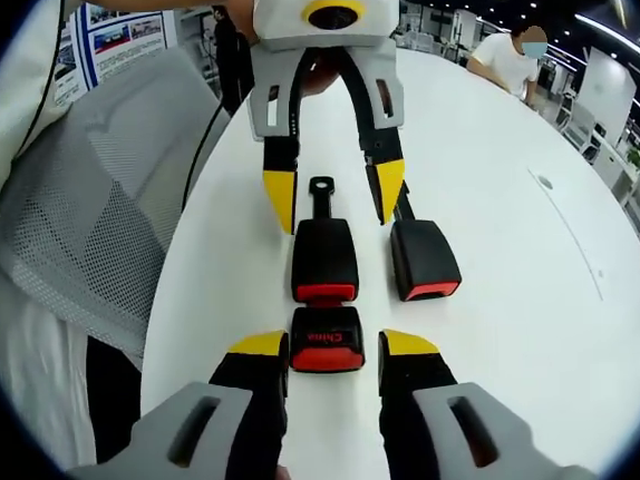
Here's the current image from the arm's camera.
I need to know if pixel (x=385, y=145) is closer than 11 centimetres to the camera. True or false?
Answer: False
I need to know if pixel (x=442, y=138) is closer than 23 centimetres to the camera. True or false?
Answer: False
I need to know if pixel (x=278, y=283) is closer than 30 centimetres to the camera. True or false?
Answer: True
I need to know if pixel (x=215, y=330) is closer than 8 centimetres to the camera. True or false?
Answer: False
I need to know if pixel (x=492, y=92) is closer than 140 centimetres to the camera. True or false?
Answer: True
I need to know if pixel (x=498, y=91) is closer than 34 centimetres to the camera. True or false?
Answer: False
